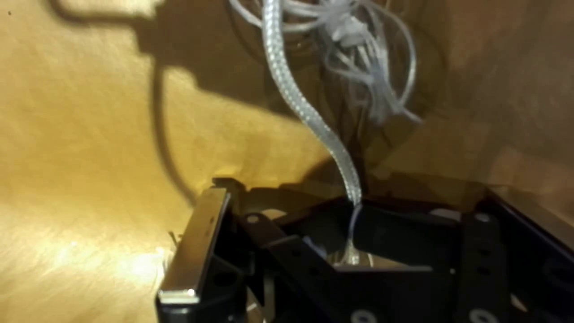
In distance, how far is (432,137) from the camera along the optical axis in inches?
5.30

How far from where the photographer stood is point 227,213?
121 millimetres

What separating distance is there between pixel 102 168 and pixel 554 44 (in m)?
0.184

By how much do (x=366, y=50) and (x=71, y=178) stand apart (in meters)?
0.136

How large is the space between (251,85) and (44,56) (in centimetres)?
8.2

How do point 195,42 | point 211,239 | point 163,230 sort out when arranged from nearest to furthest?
point 211,239 → point 195,42 → point 163,230

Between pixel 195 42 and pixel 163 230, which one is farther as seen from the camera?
pixel 163 230

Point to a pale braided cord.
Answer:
(295, 101)

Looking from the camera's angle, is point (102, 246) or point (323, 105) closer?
point (323, 105)

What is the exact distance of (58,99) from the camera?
13.4 cm

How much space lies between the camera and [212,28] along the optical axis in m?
0.124

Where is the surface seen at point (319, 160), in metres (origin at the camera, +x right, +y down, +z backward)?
(0.014, -0.001, -0.143)

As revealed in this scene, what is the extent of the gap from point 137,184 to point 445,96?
5.29 inches

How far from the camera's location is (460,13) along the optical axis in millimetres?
119

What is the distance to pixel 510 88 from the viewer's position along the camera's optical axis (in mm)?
125

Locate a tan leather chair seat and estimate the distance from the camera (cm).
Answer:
[89,126], 13.8 cm

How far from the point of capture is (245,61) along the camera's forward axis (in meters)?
0.128

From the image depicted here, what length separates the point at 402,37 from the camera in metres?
0.123

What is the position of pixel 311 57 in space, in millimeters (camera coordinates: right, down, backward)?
(10, -40, -128)
